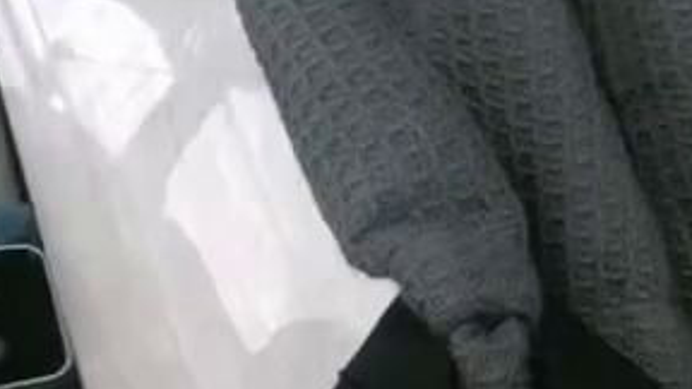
1. distance camera the surface at x=248, y=270
In inches, please.
It's 7.1 inches away.
2. Is the surface at x=34, y=142 more in the foreground than the surface at x=493, y=97? Write 1 for yes and 0 for no.
0
3. The surface at x=647, y=34 and the surface at x=462, y=267: which is further from the camera?
The surface at x=647, y=34 is more distant.
